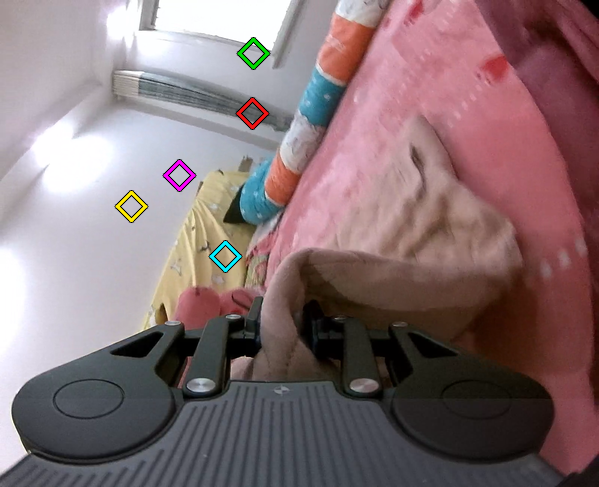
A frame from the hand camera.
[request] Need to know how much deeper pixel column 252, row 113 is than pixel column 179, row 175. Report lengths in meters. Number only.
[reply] 0.31
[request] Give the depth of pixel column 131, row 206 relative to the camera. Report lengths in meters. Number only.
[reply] 1.76
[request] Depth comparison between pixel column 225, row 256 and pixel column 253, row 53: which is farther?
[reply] pixel column 253, row 53
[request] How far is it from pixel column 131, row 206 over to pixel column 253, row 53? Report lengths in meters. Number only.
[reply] 1.64
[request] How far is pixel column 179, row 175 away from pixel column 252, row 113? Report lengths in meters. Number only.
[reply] 0.91
